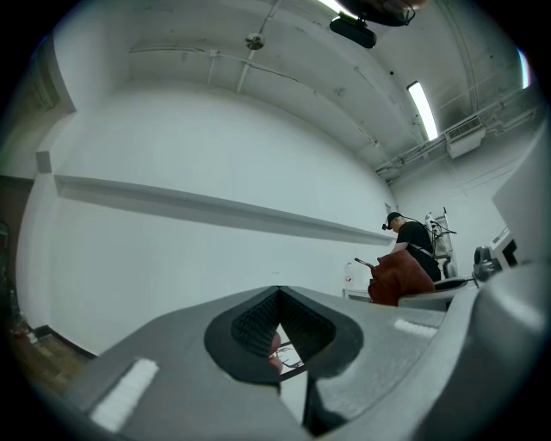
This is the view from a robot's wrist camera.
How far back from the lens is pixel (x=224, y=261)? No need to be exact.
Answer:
85 centimetres
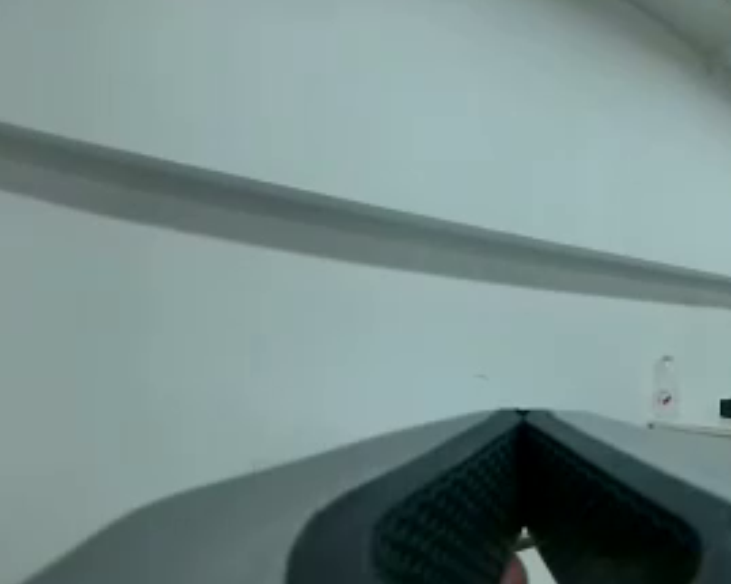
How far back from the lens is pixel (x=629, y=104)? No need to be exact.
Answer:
149 centimetres
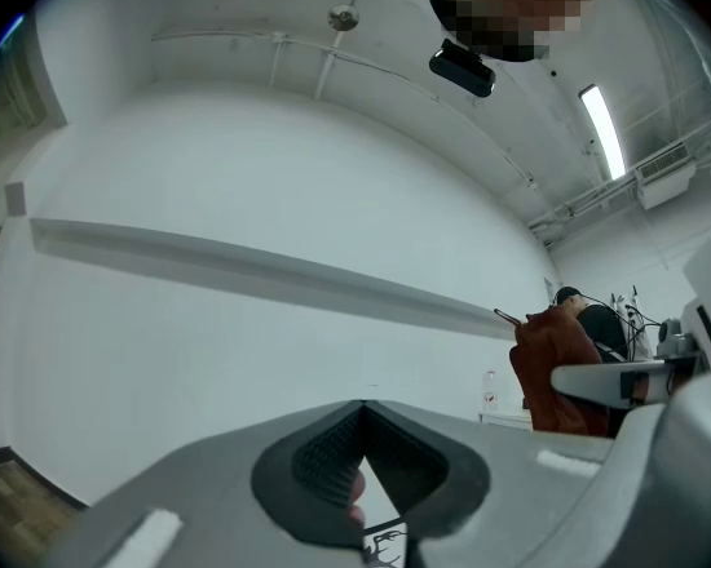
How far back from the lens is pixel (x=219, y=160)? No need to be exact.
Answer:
78 centimetres
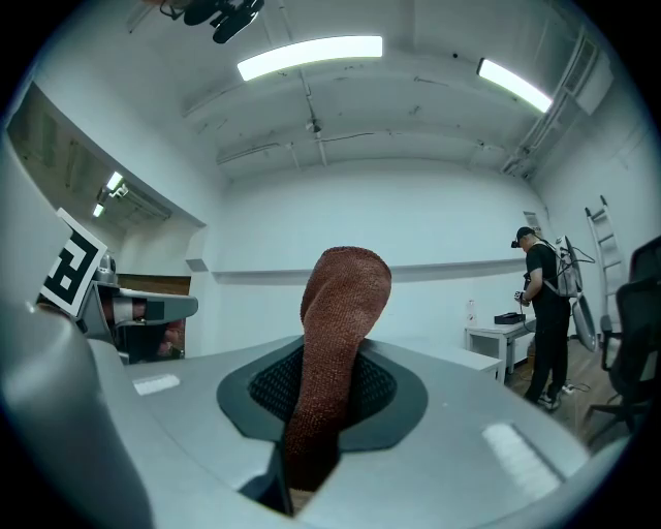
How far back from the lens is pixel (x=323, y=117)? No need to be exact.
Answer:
152 centimetres
